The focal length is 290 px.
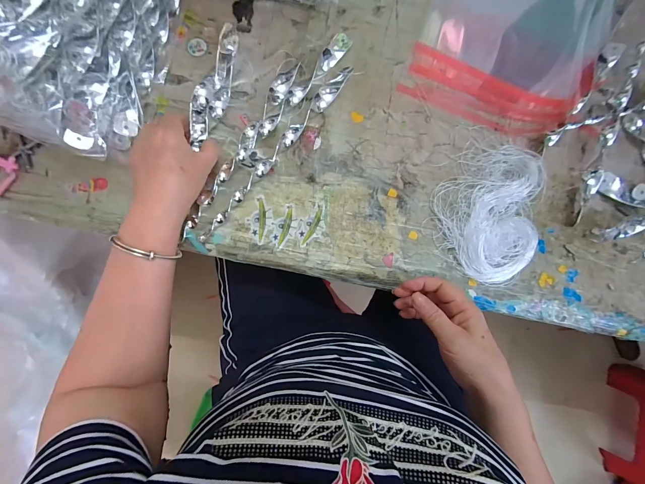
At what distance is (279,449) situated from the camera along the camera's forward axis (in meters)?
0.207

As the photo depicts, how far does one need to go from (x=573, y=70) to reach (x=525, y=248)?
0.255 metres

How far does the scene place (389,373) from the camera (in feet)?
1.124

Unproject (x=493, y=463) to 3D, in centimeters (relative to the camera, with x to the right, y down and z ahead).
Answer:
(13.2, 17.1, 22.6)

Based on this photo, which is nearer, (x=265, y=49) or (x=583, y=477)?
(x=265, y=49)

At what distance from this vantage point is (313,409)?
0.771 feet

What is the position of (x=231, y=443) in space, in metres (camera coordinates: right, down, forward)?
(-0.064, 0.141, 0.205)

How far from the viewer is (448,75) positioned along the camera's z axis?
0.412 metres

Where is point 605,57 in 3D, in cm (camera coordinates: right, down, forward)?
(39.6, -25.8, 40.8)

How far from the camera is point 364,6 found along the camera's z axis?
406 mm

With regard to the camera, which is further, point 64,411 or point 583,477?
point 583,477

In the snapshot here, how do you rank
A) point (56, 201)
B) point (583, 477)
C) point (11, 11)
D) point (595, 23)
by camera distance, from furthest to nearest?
point (583, 477), point (595, 23), point (56, 201), point (11, 11)

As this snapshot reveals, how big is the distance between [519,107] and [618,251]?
9.53 inches

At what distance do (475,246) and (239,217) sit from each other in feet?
1.009

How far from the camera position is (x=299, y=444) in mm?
211

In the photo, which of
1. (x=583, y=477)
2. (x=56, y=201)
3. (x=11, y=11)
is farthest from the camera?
(x=583, y=477)

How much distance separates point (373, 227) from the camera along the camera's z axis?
0.390 m

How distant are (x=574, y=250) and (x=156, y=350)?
531mm

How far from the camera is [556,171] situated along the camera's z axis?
1.356 feet

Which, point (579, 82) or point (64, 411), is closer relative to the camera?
point (64, 411)

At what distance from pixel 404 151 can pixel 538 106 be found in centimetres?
19.9

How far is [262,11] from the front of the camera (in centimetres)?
39.9

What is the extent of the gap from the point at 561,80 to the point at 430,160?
0.213 meters
